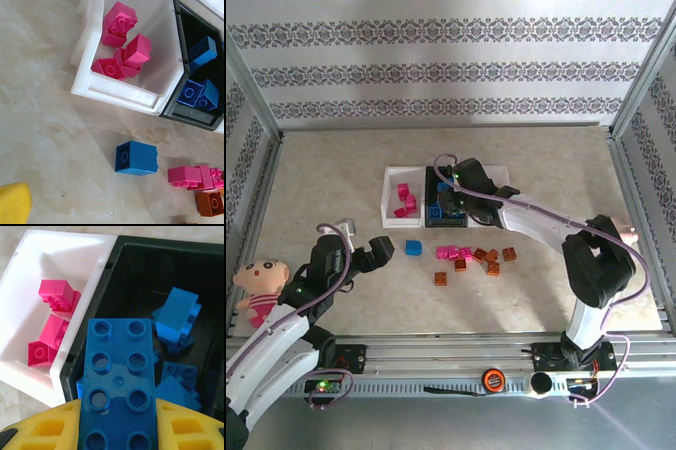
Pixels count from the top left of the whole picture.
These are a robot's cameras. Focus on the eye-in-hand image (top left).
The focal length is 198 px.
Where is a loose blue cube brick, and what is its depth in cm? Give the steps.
Position in the image: (136, 158)
Edge pixels: (115, 158), (157, 158)
Apparent span = 157 − 115 = 42 px
True span ≈ 5.0 cm
Depth = focal length × true span ÷ apparent span = 198 × 5.0 ÷ 42 = 23.6 cm
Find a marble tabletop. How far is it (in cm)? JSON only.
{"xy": [30, 135], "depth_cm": 19.6}
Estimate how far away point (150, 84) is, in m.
0.28
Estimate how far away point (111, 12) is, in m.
0.26
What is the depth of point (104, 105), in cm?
25.8
